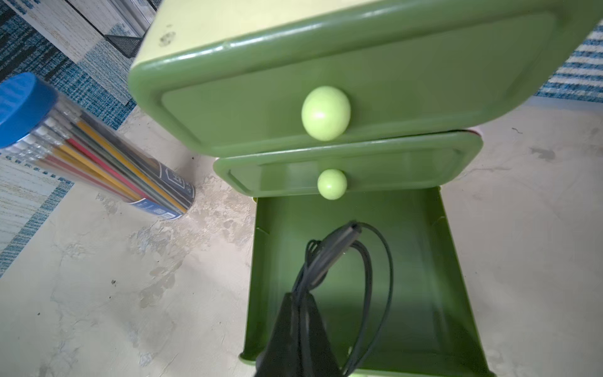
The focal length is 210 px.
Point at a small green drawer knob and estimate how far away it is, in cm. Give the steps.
Pixel: (325, 109)
Edge pixels: (301, 113), (350, 113)
Size in pixels = 350 - 301 = 49 px
Physical size: about 2.4 cm
Distance = focal length * physical size / size in pixels = 210 * 2.4 / 49 = 10.3 cm
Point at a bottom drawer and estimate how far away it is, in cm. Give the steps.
Pixel: (421, 161)
Edge pixels: (227, 183), (475, 155)
Size in pixels = sqrt((475 - 227)^2 + (183 - 155)^2) = 250 px
Physical size: about 19.6 cm
Distance = focal length * physical size / size in pixels = 210 * 19.6 / 250 = 16.5 cm
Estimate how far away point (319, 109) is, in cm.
10.1
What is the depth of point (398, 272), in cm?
24.0
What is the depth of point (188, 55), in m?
0.093
